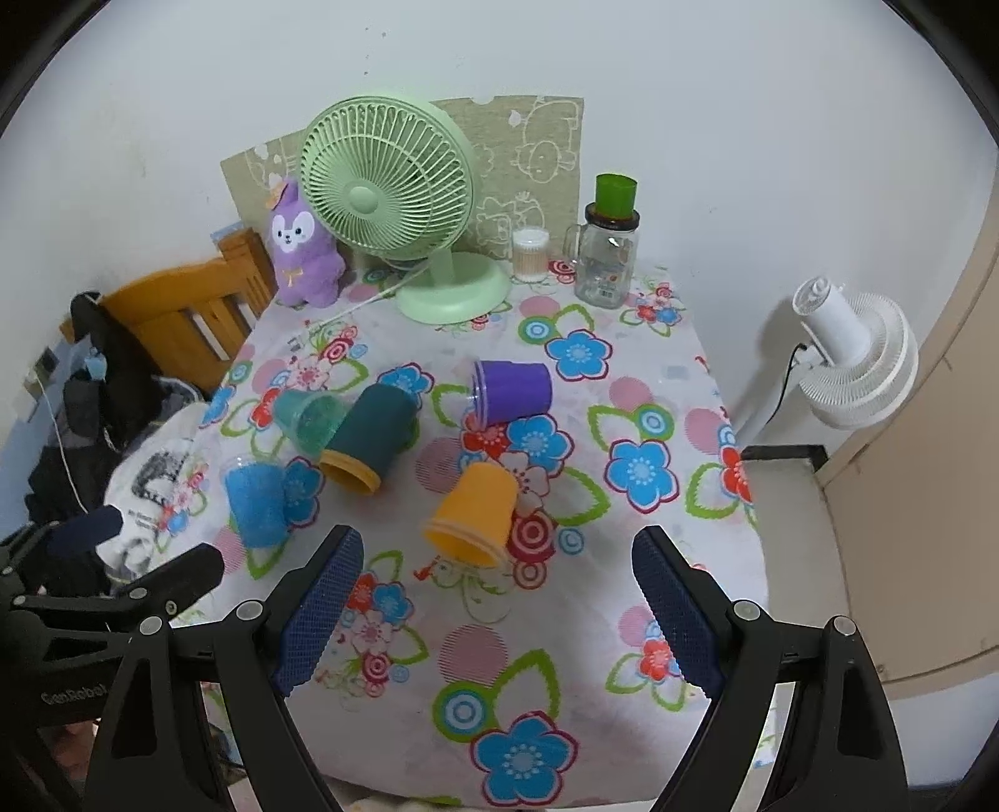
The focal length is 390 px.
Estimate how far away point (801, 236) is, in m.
0.486
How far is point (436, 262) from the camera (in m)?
0.507
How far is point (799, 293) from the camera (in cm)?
49.7
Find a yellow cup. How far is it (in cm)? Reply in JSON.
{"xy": [469, 525], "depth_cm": 28.0}
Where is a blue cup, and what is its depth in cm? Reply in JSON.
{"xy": [255, 483], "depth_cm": 32.2}
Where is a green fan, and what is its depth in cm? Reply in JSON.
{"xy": [386, 170], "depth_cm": 29.7}
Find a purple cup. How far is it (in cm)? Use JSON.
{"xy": [507, 390], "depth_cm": 37.0}
